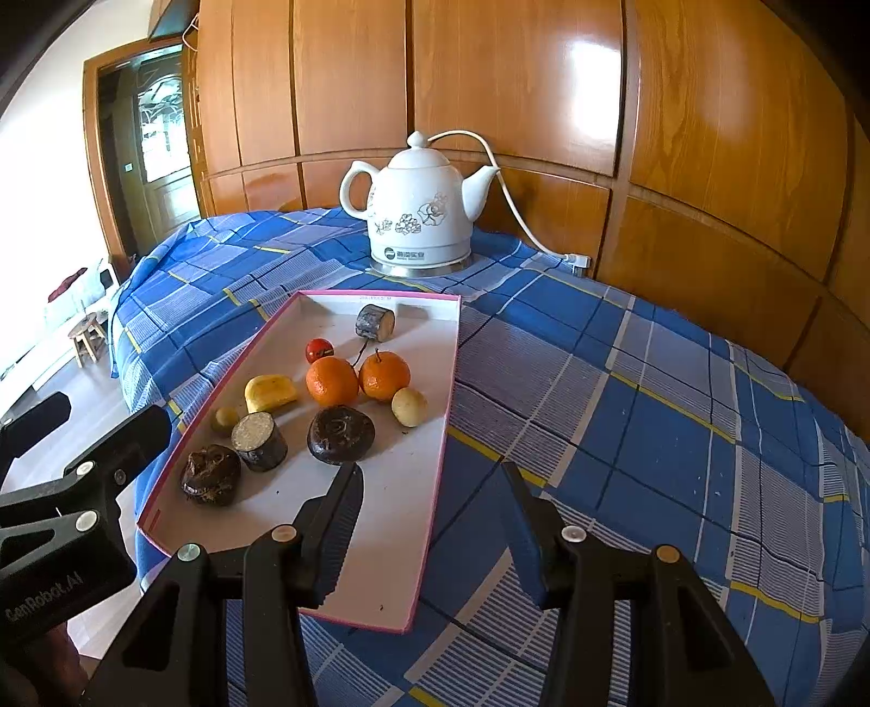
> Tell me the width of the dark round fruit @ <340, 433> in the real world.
Around 1.7 inches.
